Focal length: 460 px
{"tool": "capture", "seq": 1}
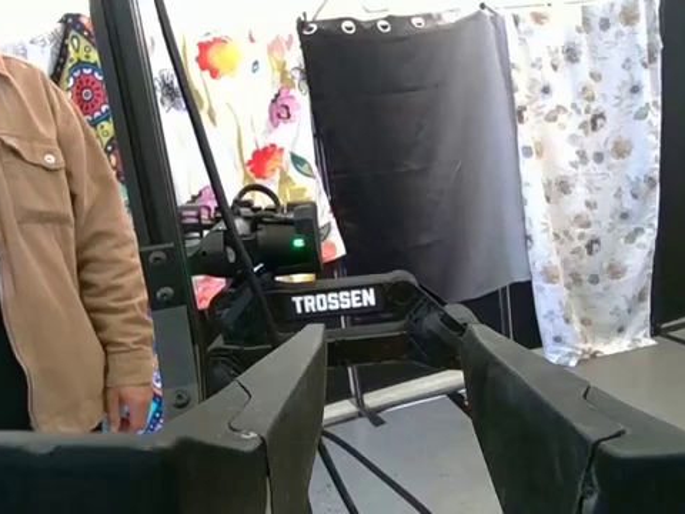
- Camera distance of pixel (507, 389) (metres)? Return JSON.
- {"result_m": 0.08}
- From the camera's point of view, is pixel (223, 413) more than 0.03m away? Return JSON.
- {"result": true}
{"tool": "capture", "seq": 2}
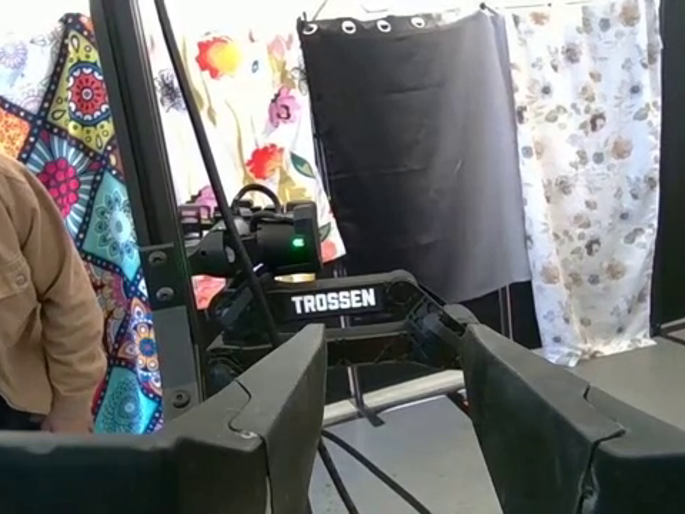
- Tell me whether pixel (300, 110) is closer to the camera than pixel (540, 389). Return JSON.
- {"result": false}
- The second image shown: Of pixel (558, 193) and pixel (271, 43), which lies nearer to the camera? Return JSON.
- {"result": "pixel (271, 43)"}
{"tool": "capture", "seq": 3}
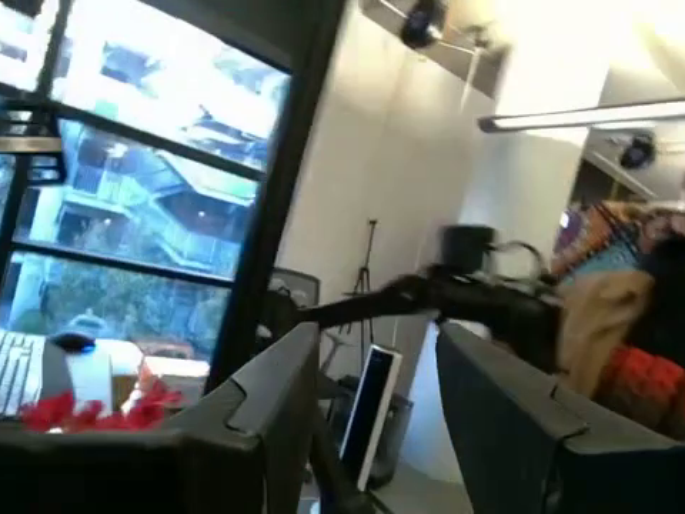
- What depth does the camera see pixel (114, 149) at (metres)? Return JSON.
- {"result_m": 2.81}
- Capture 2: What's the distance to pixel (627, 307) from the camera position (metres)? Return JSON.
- {"result_m": 2.68}
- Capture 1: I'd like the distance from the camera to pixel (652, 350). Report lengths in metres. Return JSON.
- {"result_m": 2.59}
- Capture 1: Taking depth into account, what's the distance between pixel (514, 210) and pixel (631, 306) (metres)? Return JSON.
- {"result_m": 0.99}
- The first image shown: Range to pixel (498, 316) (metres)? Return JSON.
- {"result_m": 2.53}
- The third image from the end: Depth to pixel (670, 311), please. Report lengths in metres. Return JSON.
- {"result_m": 2.77}
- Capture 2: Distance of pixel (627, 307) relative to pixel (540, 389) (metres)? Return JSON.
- {"result_m": 3.08}
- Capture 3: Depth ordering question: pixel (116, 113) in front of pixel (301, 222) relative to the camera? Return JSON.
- {"result": true}
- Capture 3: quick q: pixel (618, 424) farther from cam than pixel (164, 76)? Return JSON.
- {"result": false}
